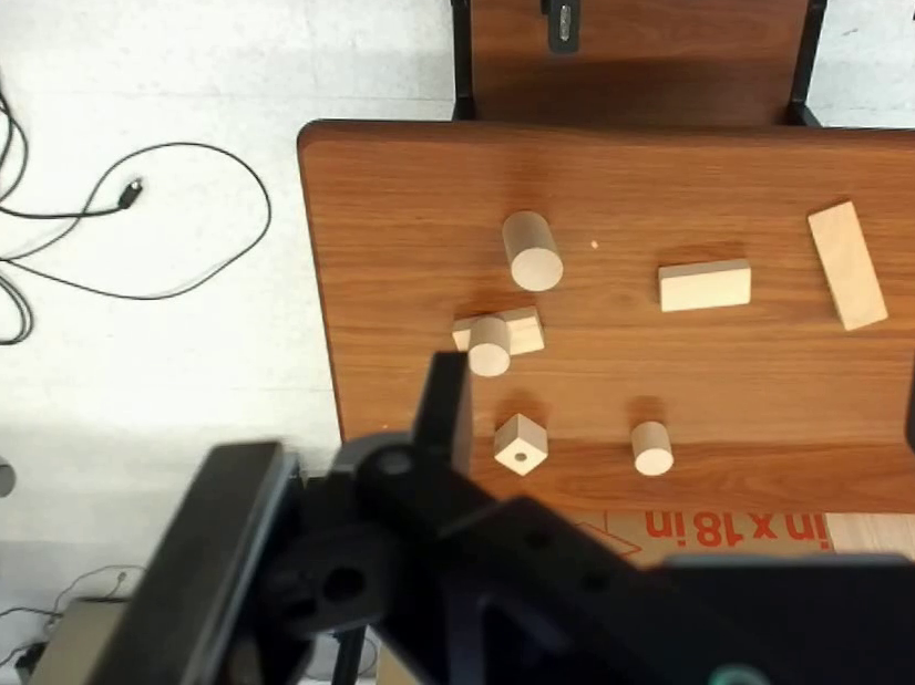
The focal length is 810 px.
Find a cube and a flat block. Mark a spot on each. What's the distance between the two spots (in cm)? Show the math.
Cube: at (522, 445), depth: about 62.6 cm
Flat block: at (705, 287), depth: about 55.5 cm
Gap across the image: about 17.7 cm
Depth gap = 62.6 - 55.5 = 7.1 cm
Total distance = sqrt(gap across the image^2 + depth gap^2) = sqrt(17.7^2 + 7.1^2) = 19.1 cm
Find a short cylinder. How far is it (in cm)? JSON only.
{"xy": [650, 448], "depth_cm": 62.0}
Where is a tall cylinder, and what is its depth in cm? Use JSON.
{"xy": [534, 252], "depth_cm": 49.6}
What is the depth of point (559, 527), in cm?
9.3
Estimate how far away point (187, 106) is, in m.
1.282
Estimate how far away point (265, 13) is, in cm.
120.4
